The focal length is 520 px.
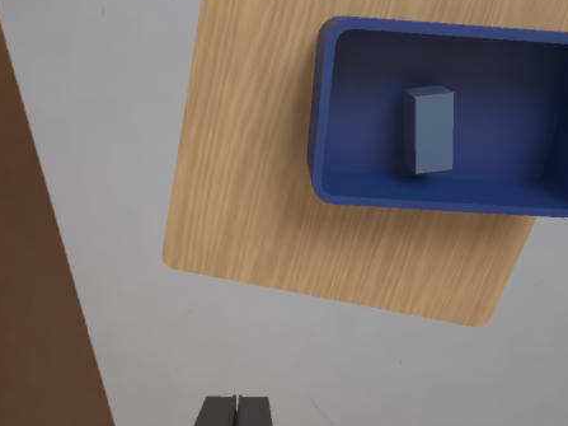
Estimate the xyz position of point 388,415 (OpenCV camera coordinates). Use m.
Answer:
(0.114, 0.221, 0.560)

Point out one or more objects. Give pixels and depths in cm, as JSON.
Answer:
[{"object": "box", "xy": [428, 129], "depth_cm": 39.8}, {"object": "bin", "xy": [502, 115], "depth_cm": 43.6}]

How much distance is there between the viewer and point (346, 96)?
0.427 metres

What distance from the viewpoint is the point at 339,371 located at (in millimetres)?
536

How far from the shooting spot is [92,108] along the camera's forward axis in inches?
16.92

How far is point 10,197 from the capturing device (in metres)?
1.251

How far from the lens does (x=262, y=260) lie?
485 mm

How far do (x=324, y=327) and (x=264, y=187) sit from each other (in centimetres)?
15.9

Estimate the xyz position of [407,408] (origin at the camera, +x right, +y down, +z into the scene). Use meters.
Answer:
(0.134, 0.213, 0.557)

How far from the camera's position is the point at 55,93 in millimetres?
425

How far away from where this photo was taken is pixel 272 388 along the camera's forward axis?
543 mm

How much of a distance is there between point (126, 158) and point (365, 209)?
0.708 ft

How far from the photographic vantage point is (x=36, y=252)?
1307 millimetres
